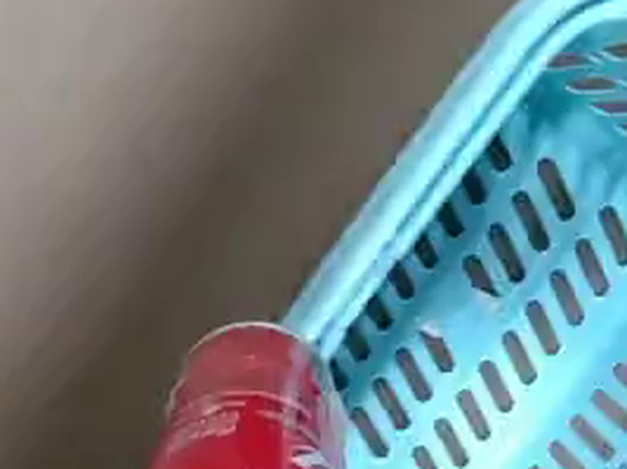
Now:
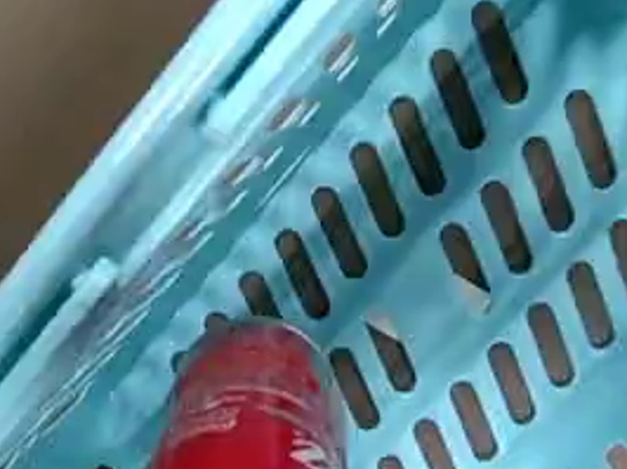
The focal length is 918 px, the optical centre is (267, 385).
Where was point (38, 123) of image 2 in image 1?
[182, 220]
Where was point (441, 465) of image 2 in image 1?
[477, 420]
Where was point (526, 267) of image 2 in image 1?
[521, 278]
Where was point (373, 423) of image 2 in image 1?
[428, 396]
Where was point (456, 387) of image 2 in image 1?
[482, 365]
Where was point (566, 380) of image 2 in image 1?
[556, 350]
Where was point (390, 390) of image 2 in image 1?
[437, 372]
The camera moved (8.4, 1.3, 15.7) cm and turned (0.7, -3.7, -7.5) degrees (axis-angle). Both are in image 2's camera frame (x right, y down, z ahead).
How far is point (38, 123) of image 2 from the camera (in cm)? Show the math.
In image 1: (182, 220)
Lens distortion: small
With the camera's turn undone = (182, 220) rotated by (-0.7, 3.7, 7.5) degrees = (263, 226)
Parallax in x = 263 - 38 = 225 px
Pixels from centre = 263 - 267 = -4 px
Depth = (focal length * move right - pixels from centre * move ahead) / parallax = (918 * 8.4 - (-4) * 15.7) / 225 = (7711.2 - (-62.8)) / 225 = 7774 / 225 = 34.6 cm
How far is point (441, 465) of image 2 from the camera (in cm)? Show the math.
In image 1: (477, 420)
Lens distortion: small
With the camera's turn undone = (477, 420) rotated by (-0.7, 3.7, 7.5) degrees = (533, 463)
Parallax in x = 533 - 441 = 92 px
Pixels from centre = 533 - 267 = 266 px
Depth = (focal length * move right - pixels from centre * move ahead) / parallax = (918 * 8.4 - 266 * 15.7) / 92 = (7711.2 - 4176.2) / 92 = 3535 / 92 = 38.4 cm
